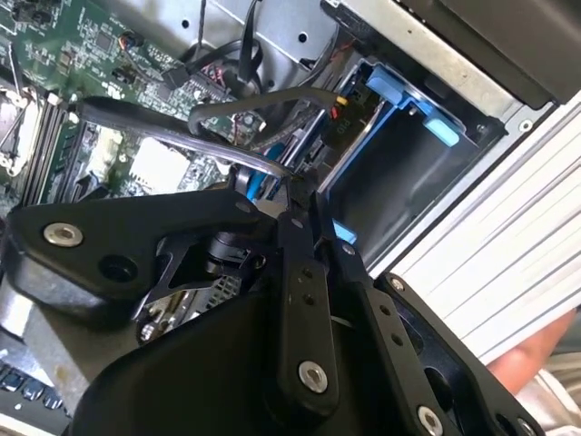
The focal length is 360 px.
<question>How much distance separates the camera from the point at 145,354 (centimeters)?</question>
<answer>6.1 cm</answer>
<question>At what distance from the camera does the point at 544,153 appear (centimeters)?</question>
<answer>31.0 cm</answer>
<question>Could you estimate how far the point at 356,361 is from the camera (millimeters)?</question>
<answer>80 mm</answer>
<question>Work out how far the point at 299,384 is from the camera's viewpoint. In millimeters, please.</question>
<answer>61 mm</answer>
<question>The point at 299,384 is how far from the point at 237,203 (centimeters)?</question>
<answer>6.2 cm</answer>
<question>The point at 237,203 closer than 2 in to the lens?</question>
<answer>no</answer>
